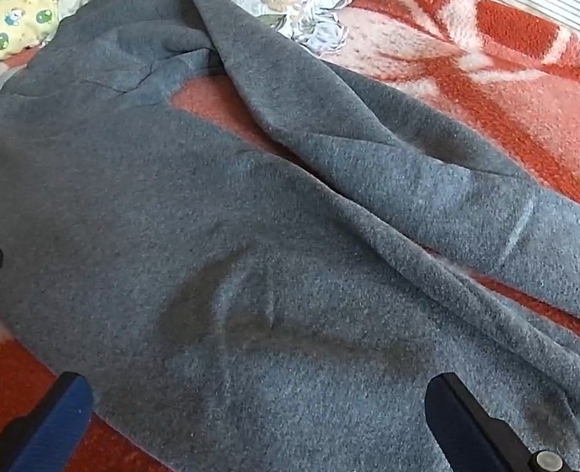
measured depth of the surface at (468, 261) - 201 millimeters
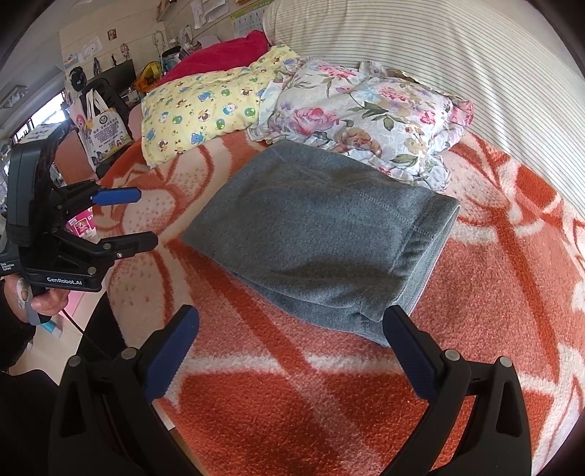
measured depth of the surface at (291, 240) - 248 millimeters
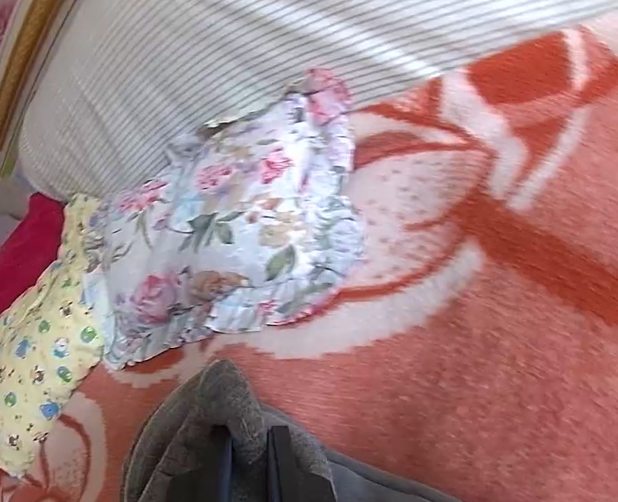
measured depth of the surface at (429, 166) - 434 millimeters
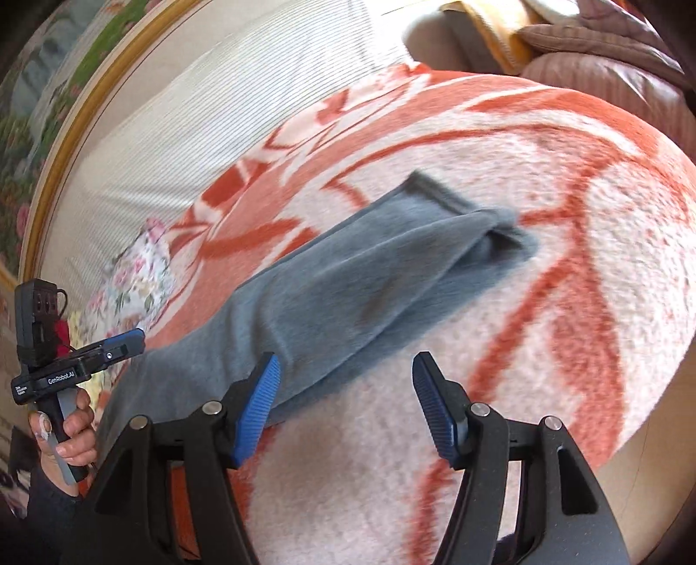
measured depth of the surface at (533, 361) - 113 millimeters
